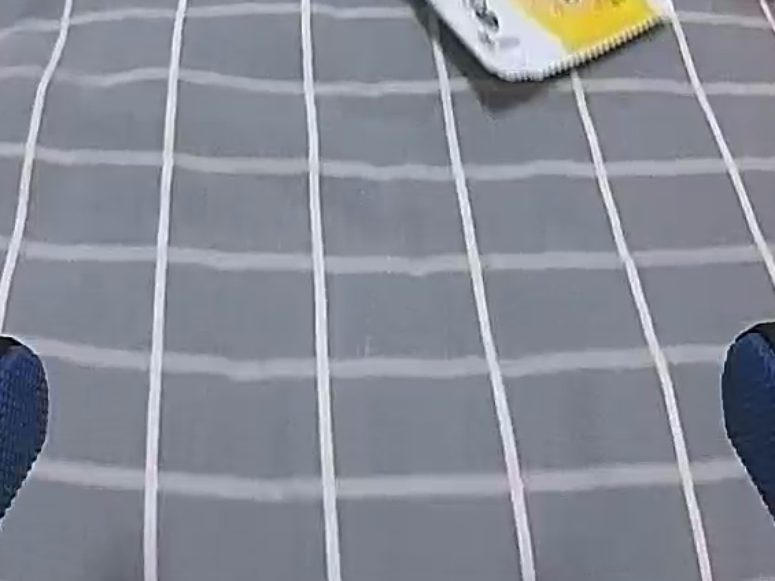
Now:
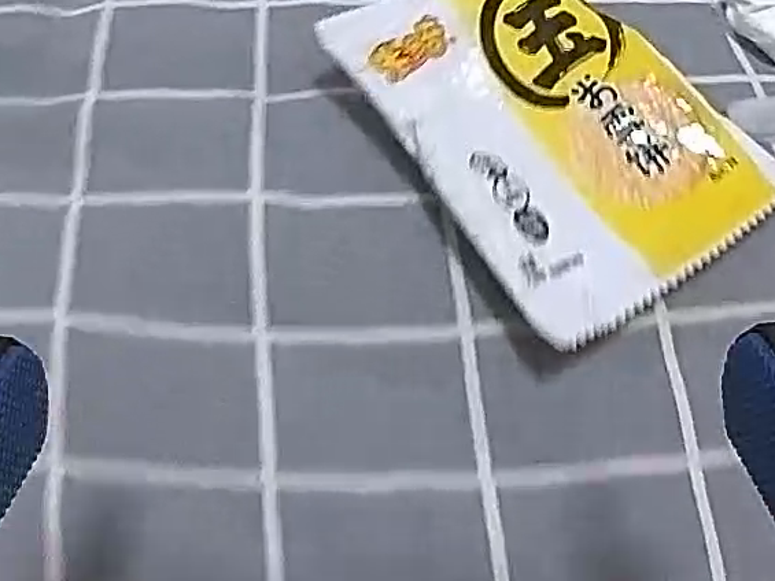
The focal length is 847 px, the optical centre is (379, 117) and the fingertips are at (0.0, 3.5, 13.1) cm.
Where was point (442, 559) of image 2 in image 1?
[429, 234]
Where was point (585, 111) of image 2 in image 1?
out of view
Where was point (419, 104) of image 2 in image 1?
out of view
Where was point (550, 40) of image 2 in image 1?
out of view
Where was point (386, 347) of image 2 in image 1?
[389, 97]
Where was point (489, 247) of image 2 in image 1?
[459, 28]
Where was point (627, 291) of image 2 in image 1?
[550, 60]
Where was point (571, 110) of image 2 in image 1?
out of view
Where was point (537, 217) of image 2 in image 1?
[491, 16]
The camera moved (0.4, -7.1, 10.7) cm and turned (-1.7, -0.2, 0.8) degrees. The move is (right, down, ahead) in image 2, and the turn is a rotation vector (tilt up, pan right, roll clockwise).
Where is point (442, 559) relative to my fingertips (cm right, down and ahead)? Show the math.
In image 1: (429, 234)
Lens distortion: too large to triangulate
Estimated depth ≈ 16.3 cm
Right of the camera ≈ 1.3 cm
Down from the camera ≈ 9.5 cm
From the fingertips = (right, down, depth) − fingertips = (1.3, 9.5, 16.3) − (0.0, 3.5, 13.1) = (1.3, 6.0, 3.2) cm
Is that point where the fingertips would close? no
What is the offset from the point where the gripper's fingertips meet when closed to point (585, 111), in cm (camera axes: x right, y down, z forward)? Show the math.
In image 1: out of view, so can't triangulate
Estimated depth ≈ 22.3 cm
Right of the camera = (x − centre x) × depth ÷ focal length = (585 − 379) × 22.3 ÷ 847 = 5.4 cm
Down from the camera = (y − centre y) × depth ÷ focal length = (111 − 117) × 22.3 ÷ 847 = -0.2 cm
From the fingertips = (right, down, depth) − fingertips = (5.4, -0.2, 22.3) − (0.0, 3.5, 13.1) = (5.4, -3.7, 9.2) cm
Is that point where the fingertips would close? no
